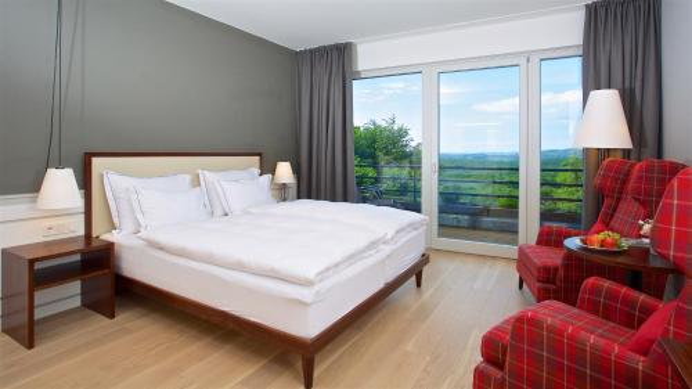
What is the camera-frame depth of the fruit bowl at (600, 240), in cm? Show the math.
Opposite edges: (579, 239), (625, 242)
Actual size across the line of sight ~ 25.7 cm
Apparent size = sqrt((625 - 579)**2 + (242 - 239)**2) = 46 px
Focal length ~ 400 px
Distance from the camera = focal length * actual size / apparent size = 400 * 25.7 / 46 = 223.5 cm
